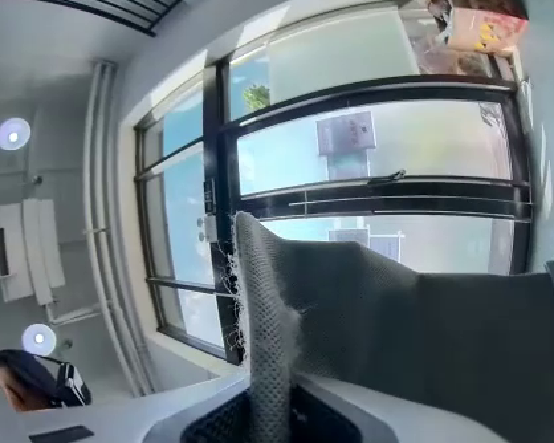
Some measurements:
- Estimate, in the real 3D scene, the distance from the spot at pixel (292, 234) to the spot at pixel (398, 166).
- 0.79m.
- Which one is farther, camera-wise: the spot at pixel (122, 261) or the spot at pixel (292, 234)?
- The spot at pixel (122, 261).
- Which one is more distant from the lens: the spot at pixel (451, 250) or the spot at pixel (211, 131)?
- The spot at pixel (211, 131).
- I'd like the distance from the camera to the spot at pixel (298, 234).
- 1.36m.
